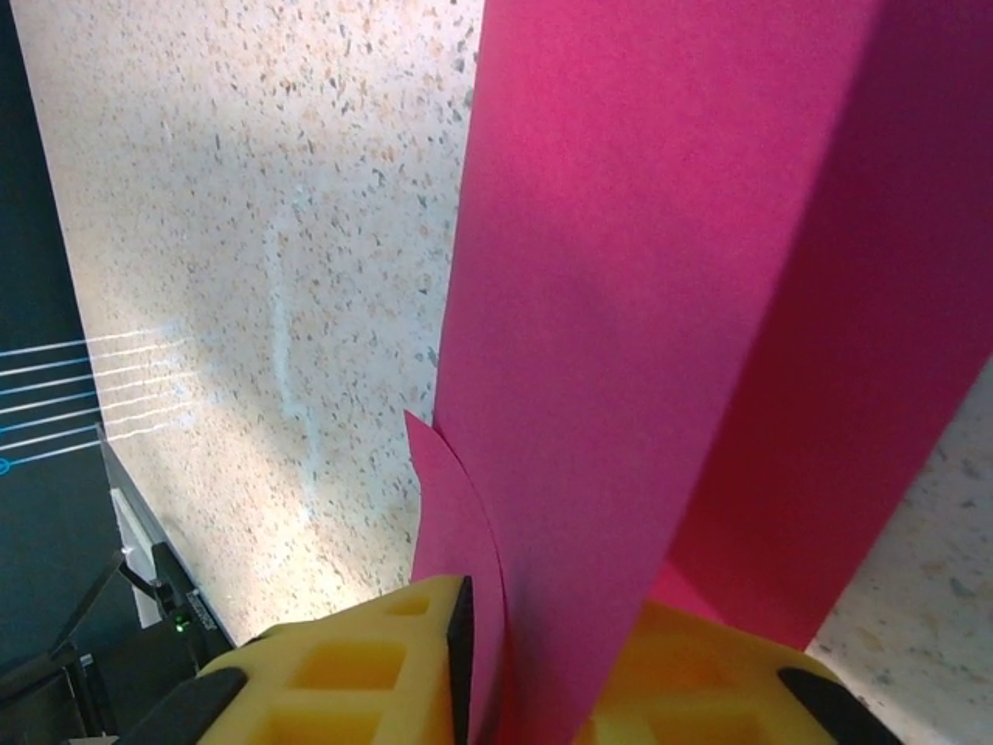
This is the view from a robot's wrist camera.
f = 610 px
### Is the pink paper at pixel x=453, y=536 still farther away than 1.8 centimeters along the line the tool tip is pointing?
Yes

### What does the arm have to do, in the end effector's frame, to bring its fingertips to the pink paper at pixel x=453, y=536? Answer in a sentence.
The fingertips will meet the pink paper at pixel x=453, y=536 after a gripper-frame move of 1.2 centimeters to the left, 2.0 centimeters down and 3.9 centimeters forward.

